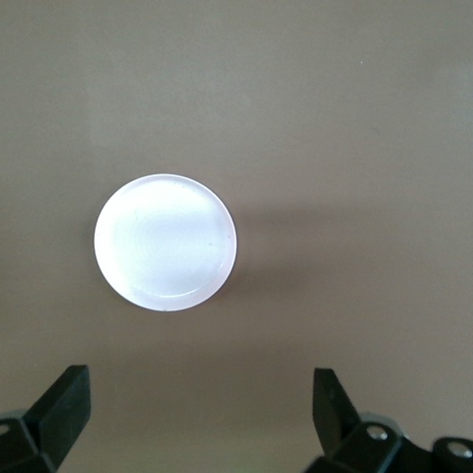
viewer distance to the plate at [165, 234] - 51.4 cm
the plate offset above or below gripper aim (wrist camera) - 2.5 cm up
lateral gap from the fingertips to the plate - 7.3 cm left
